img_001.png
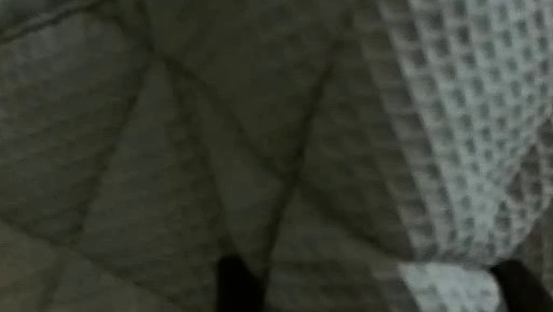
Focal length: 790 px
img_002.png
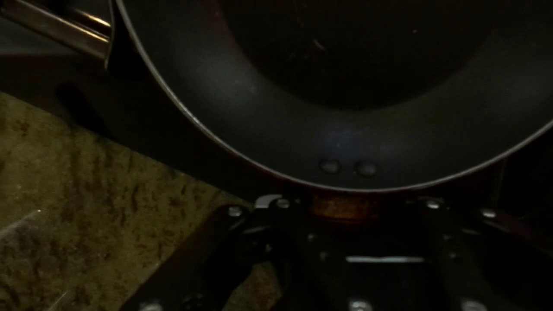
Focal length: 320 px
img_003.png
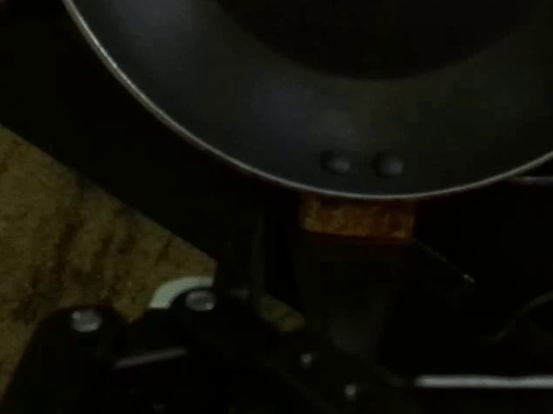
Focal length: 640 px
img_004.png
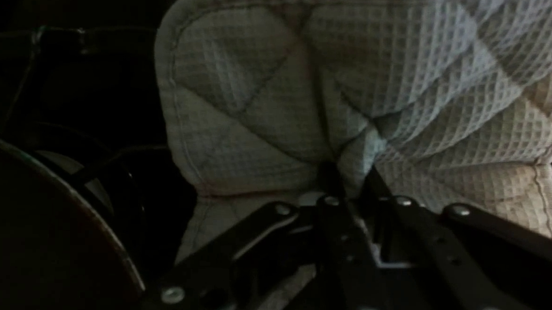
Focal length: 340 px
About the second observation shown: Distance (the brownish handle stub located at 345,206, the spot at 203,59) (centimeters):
9.4
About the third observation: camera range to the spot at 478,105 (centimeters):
21.3
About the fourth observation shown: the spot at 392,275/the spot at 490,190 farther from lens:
spot at 490,190
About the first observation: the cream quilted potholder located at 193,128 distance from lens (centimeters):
14.8
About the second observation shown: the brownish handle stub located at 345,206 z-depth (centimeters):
14.4
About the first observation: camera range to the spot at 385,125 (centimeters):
12.9
